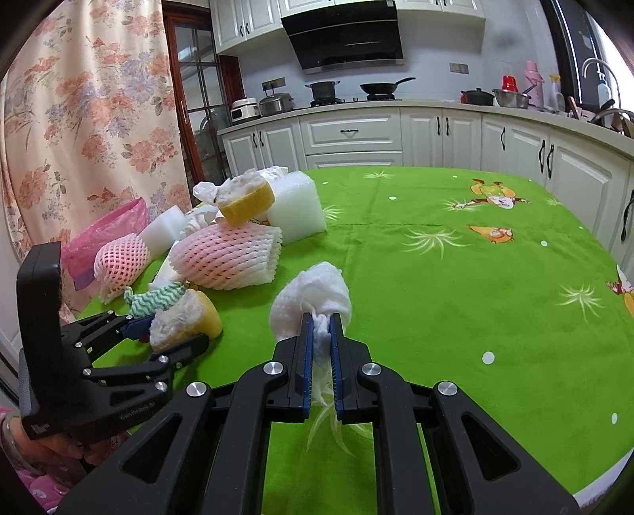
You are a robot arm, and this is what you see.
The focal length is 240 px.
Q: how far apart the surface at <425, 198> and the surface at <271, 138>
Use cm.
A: 174.4 cm.
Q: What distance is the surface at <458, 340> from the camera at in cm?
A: 15.0 cm.
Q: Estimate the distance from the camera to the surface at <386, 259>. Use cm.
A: 23.7 cm.
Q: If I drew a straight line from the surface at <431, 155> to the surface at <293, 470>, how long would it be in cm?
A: 179.4 cm.
